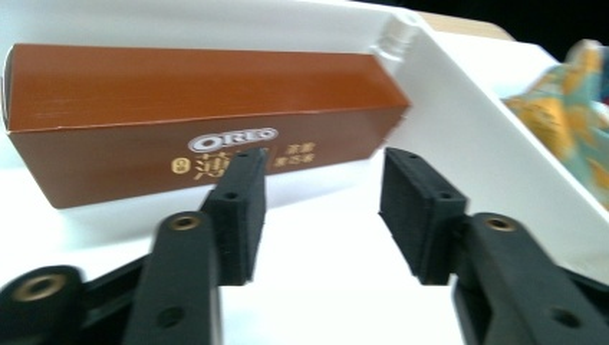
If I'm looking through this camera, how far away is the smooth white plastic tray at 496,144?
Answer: Around 6.4 in
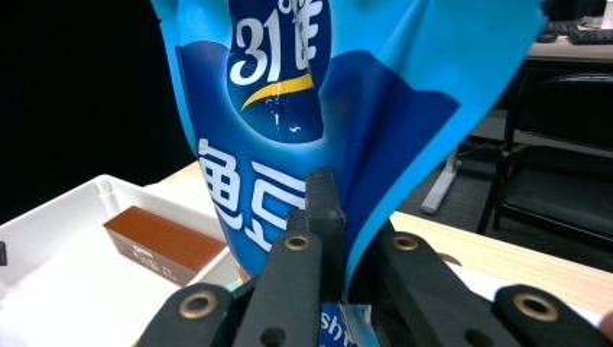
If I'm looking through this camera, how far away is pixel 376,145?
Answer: Around 2.8 in
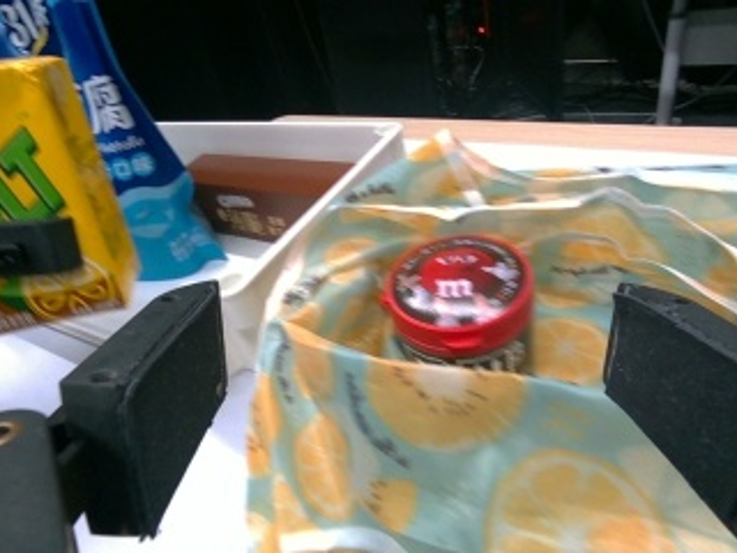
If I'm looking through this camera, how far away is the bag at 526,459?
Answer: Around 5.8 in
